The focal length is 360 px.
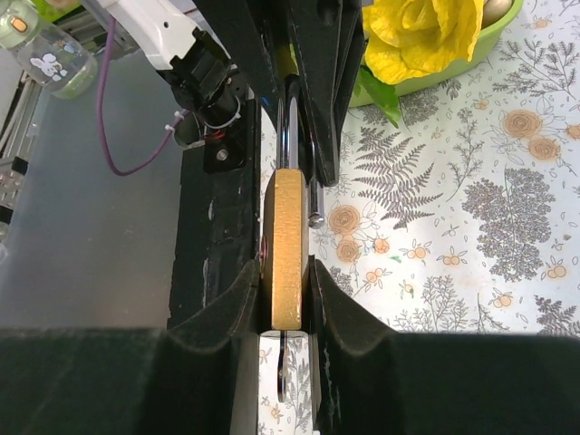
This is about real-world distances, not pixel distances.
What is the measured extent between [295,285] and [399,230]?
1.111 feet

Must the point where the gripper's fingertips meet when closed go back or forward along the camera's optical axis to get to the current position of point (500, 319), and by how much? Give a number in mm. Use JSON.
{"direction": "forward", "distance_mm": 201}

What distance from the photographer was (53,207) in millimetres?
640

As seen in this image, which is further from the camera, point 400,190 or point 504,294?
point 400,190

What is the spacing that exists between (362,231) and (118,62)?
2.154ft

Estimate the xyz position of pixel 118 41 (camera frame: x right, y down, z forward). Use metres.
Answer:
(-0.377, -0.395, 0.772)

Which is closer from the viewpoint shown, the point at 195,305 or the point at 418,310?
the point at 418,310

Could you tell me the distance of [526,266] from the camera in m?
0.360

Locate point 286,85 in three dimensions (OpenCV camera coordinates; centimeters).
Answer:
(-0.1, -5.7, 15.0)

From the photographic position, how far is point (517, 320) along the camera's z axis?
34.5cm

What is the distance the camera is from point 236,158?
0.533 m

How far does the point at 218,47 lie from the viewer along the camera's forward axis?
459mm

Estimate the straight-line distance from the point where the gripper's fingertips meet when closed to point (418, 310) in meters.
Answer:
0.278

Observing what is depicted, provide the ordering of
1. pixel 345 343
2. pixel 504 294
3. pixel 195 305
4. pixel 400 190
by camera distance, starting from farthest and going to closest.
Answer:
1. pixel 195 305
2. pixel 400 190
3. pixel 504 294
4. pixel 345 343

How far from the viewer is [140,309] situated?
1.624 feet

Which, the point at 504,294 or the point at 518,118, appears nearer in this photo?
the point at 504,294

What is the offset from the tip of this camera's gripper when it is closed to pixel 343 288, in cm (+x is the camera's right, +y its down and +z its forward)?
(6.2, 5.9, 26.4)

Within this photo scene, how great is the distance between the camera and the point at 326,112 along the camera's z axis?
150 millimetres

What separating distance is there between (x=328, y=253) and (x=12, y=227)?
0.611 metres

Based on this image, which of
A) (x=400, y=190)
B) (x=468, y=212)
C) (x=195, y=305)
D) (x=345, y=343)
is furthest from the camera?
(x=195, y=305)

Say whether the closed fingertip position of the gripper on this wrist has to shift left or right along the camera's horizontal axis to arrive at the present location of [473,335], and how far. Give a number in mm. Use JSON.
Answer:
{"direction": "right", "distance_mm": 19}

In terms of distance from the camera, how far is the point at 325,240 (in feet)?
1.450

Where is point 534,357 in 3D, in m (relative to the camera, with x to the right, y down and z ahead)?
(0.022, 0.013, 0.032)

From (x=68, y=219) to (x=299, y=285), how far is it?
643mm

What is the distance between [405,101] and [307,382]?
1.234 feet

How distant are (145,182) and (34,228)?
24.0 cm

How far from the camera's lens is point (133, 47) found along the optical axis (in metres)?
0.751
